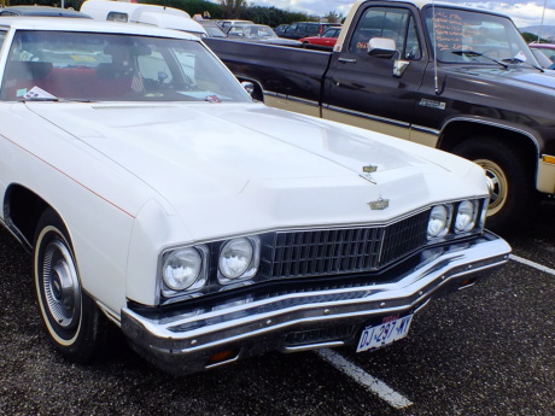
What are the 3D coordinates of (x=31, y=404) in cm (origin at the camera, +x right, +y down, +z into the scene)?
(-104, 83, 252)

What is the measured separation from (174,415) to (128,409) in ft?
0.64

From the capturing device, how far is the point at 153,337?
2026 millimetres

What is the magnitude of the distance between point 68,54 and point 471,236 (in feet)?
8.04

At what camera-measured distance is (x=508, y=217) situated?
516 centimetres

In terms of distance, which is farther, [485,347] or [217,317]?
[485,347]

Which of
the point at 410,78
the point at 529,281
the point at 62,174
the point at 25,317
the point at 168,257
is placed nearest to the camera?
the point at 168,257

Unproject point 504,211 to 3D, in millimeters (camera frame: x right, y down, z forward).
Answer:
(1844, 25, 5172)

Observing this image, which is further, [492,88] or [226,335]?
[492,88]

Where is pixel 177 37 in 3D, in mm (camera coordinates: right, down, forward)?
(-673, -1147, 4028)

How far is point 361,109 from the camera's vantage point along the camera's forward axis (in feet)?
19.5

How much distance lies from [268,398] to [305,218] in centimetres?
96

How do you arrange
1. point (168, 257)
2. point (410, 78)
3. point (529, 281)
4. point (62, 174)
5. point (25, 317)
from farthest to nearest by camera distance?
point (410, 78) > point (529, 281) > point (25, 317) > point (62, 174) > point (168, 257)

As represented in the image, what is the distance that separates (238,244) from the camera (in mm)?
2238

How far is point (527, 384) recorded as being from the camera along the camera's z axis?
10.5 ft

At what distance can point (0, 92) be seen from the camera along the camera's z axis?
324 centimetres

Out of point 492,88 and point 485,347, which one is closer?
point 485,347

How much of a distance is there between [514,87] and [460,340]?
2.46m

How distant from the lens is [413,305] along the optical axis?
2.56 m

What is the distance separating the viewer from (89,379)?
2734 millimetres

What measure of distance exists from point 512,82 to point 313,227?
11.6 feet

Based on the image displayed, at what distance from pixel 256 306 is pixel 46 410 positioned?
1048 millimetres

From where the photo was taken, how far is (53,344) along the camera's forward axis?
2882 mm
